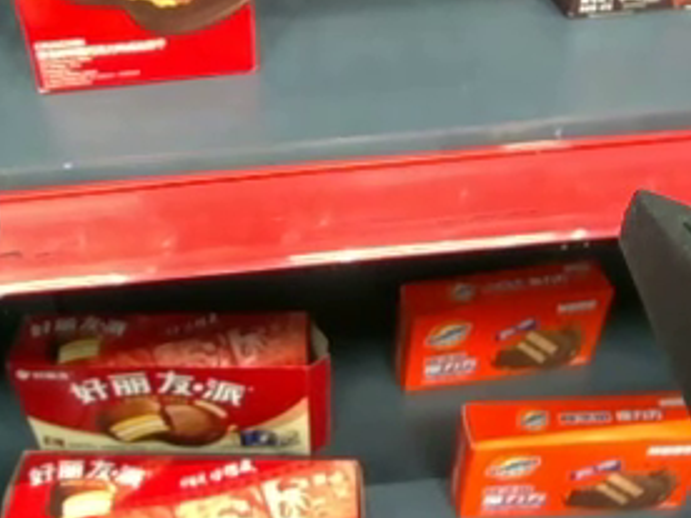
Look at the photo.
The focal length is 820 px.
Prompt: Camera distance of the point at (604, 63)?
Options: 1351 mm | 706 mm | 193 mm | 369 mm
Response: 369 mm

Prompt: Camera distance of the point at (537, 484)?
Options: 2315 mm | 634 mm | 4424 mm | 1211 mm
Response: 634 mm

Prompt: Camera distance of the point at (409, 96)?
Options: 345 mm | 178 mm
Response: 345 mm

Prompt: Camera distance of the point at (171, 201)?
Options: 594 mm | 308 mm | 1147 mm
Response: 308 mm

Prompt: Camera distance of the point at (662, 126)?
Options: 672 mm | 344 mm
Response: 344 mm

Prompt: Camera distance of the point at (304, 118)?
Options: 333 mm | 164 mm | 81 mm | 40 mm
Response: 333 mm

